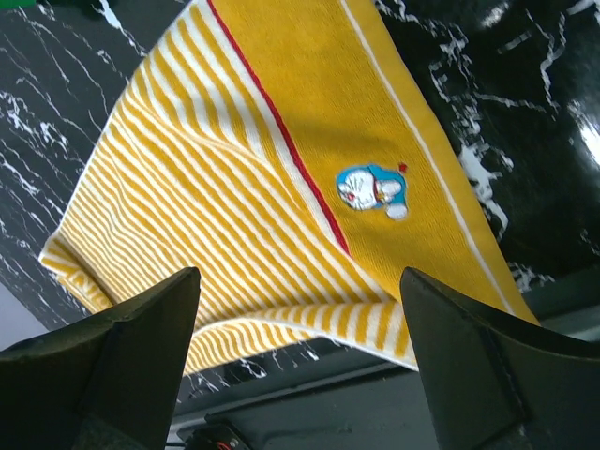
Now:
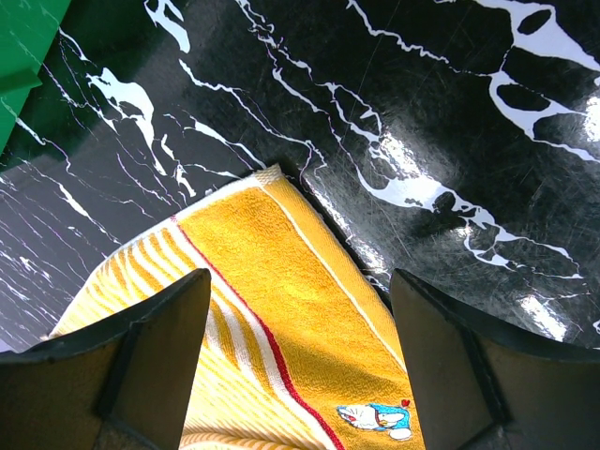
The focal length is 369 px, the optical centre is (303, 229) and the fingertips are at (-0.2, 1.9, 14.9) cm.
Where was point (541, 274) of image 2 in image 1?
out of view
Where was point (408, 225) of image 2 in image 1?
out of view
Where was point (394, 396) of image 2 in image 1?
[392, 155]
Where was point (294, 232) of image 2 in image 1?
out of view
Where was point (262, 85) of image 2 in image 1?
out of view
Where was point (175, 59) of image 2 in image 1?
out of view
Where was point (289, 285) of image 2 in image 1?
[301, 31]
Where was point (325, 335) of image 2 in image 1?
[332, 92]
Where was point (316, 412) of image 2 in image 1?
[317, 188]
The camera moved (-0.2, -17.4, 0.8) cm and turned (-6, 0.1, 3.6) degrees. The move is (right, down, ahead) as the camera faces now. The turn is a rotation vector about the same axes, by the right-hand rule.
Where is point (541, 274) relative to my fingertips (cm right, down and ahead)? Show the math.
Match in image 1: out of view, so can't triangulate
Depth by eye: about 13.8 cm
Right of the camera = (x - centre x) * depth / focal length = (541 - 303) * 13.8 / 369 = 8.9 cm
Down from the camera = (y - centre y) * depth / focal length = (274 - 229) * 13.8 / 369 = 1.7 cm
From the fingertips = (right, down, depth) - fingertips = (8.9, 1.7, 13.8) - (-0.2, 1.9, 14.9) = (9.1, -0.2, -1.1) cm
Between the fingers? no
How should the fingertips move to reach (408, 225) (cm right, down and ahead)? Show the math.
Match in image 1: out of view, so can't triangulate
Depth by eye: about 15.1 cm
Right of the camera = (x - centre x) * depth / focal length = (408 - 303) * 15.1 / 369 = 4.3 cm
Down from the camera = (y - centre y) * depth / focal length = (225 - 229) * 15.1 / 369 = -0.2 cm
From the fingertips = (right, down, depth) - fingertips = (4.3, -0.2, 15.1) - (-0.2, 1.9, 14.9) = (4.5, -2.1, 0.2) cm
Between the fingers? no
